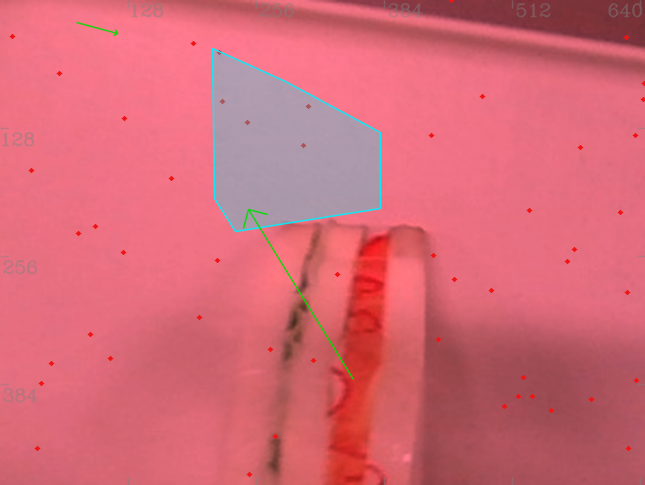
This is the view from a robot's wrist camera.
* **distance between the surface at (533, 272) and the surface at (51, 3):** 17.3 centimetres
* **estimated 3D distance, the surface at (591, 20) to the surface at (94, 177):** 16.4 centimetres
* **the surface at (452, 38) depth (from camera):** 26.8 centimetres
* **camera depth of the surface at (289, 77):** 27.2 centimetres
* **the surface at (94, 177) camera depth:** 27.9 centimetres
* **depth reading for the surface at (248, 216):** 27.7 centimetres
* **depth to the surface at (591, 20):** 26.5 centimetres
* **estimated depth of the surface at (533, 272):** 27.2 centimetres
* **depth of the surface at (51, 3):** 27.5 centimetres
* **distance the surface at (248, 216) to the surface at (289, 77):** 4.5 centimetres
